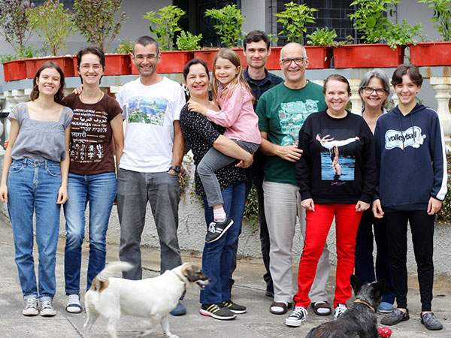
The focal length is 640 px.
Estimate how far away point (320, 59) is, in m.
6.258
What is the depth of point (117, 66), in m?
6.836
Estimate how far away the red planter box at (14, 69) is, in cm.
727.0
